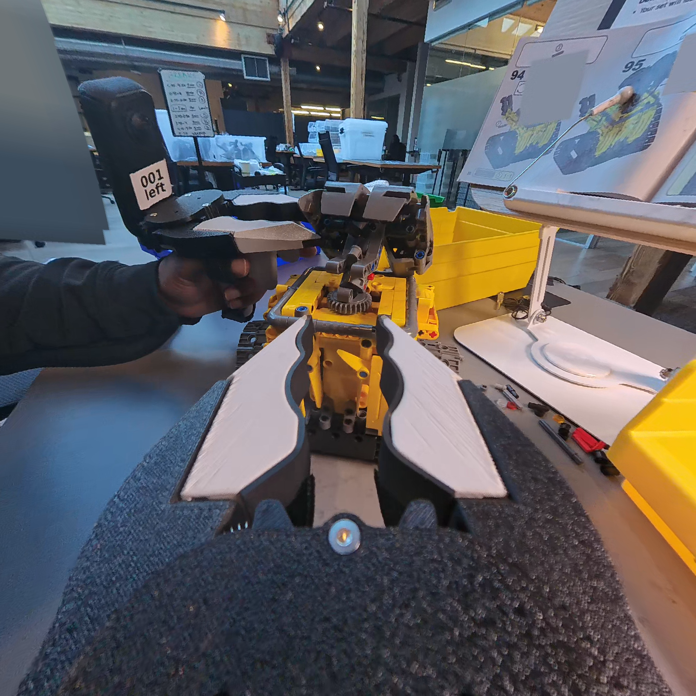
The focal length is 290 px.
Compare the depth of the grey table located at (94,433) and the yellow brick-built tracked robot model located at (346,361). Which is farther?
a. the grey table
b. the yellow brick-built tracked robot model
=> a
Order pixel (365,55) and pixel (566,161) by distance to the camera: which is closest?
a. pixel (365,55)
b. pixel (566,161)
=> b
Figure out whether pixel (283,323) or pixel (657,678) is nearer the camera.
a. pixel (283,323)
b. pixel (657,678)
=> b
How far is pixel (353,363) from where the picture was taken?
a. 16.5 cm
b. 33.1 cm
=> a
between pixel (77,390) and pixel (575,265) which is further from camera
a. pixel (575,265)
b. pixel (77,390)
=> a
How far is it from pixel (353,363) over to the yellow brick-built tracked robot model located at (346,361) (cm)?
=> 0.4 cm.
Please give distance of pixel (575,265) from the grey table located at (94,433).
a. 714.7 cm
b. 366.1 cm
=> b
